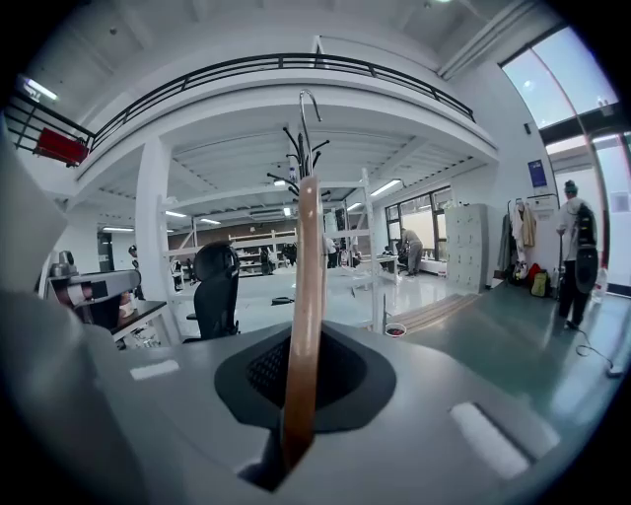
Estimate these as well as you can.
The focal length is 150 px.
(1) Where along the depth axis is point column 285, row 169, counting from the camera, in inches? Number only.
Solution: 106.4
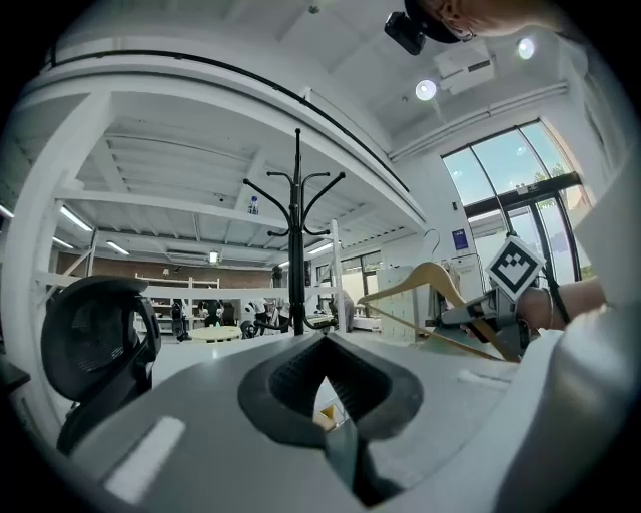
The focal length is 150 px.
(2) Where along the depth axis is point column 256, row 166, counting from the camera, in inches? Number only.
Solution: 53.5
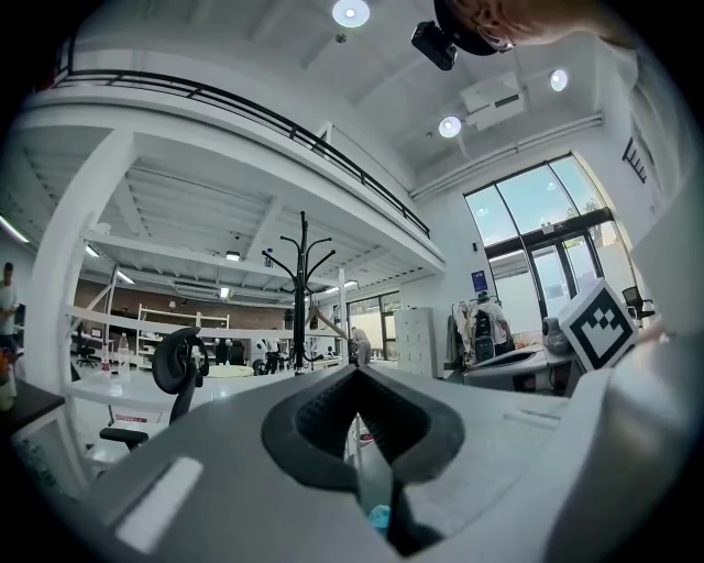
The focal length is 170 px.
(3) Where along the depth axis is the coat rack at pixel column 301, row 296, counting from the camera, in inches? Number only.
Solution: 29.4
